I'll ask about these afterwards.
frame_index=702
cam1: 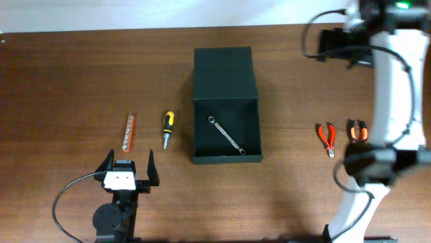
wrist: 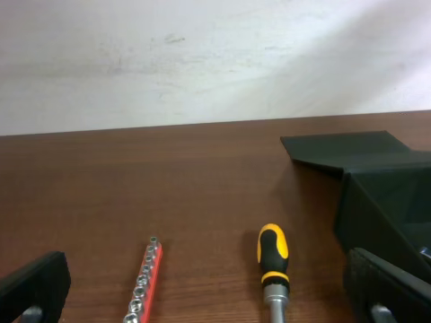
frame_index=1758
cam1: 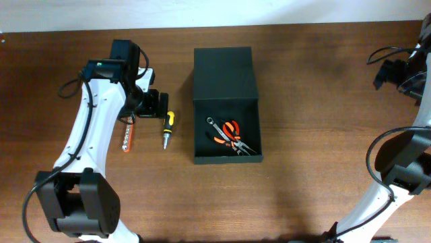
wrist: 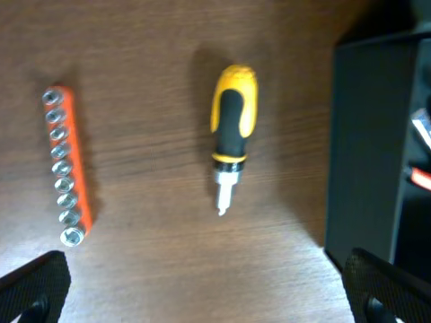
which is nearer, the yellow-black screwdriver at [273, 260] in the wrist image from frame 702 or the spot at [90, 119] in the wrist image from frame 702 The yellow-black screwdriver at [273, 260] in the wrist image from frame 702.
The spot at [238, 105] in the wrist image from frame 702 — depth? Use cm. 60.9 centimeters.
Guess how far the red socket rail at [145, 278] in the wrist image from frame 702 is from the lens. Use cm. 26.7 centimeters.
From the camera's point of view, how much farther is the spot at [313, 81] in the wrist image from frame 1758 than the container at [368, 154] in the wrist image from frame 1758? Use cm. 3.3 centimeters.
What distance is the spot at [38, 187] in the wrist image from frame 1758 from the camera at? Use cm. 23.0 centimeters.
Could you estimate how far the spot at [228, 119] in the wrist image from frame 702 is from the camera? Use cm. 62.3 centimeters.
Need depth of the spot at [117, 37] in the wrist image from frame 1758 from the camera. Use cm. 20.3 centimeters.
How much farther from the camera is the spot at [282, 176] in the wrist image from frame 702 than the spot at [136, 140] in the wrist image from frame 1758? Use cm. 21.7 centimeters.
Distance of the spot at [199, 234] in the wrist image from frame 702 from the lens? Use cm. 34.2 centimeters.
